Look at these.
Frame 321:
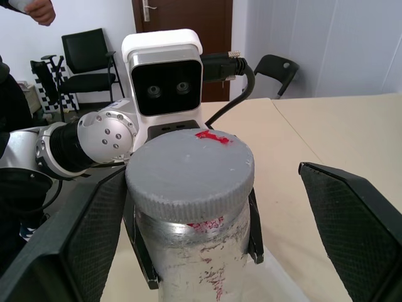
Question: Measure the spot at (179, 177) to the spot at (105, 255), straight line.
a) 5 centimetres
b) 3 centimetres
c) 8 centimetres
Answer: b

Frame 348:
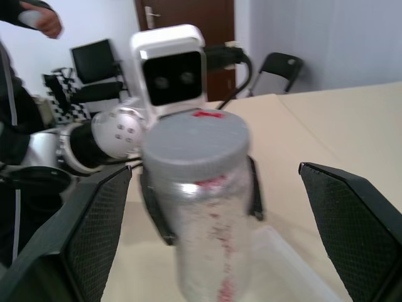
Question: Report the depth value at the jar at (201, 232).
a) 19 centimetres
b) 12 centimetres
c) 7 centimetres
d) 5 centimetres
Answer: b

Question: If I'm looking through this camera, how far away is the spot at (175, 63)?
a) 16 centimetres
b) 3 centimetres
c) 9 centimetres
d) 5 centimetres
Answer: a

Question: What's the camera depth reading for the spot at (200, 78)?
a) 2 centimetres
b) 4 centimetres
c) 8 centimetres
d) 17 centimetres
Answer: d

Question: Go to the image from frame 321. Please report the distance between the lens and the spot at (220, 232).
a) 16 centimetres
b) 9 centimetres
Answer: b

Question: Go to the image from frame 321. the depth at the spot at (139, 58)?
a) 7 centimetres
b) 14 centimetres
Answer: b

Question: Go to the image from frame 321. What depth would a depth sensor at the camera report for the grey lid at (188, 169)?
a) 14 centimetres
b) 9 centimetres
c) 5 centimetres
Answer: b

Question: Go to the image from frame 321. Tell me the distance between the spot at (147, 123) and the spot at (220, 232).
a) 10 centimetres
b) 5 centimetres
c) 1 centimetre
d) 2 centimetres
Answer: a

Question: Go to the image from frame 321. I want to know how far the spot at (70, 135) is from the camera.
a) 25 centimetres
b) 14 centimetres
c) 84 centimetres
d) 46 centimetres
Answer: a

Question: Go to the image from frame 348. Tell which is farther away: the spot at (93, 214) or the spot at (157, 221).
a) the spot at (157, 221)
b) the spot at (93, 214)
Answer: a

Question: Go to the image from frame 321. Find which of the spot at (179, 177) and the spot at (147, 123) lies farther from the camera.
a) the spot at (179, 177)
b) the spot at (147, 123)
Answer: b

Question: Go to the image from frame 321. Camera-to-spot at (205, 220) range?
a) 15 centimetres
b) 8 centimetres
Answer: b

